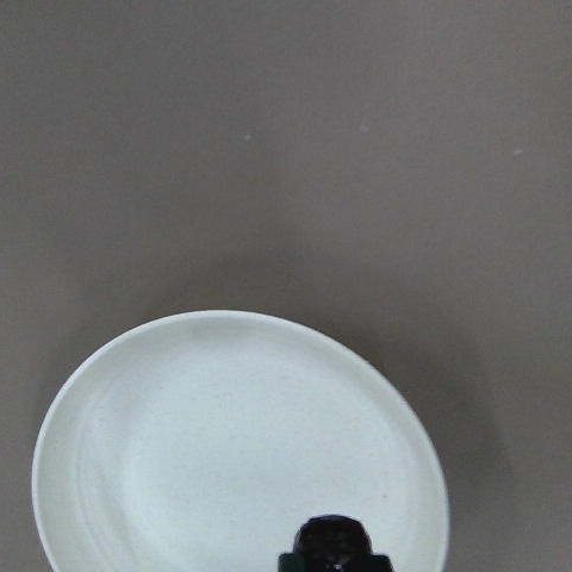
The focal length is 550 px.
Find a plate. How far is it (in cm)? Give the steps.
Location: (203, 453)
Endpoints: (37, 440), (430, 440)
Size in the image = 430 - 37 = 393 px
Actual size: about 18.6 cm
Depth = focal length * actual size / size in the image = 550 * 18.6 / 393 = 26.0 cm
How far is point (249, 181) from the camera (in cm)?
24.6
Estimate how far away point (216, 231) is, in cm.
25.2
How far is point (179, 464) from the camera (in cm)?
28.6
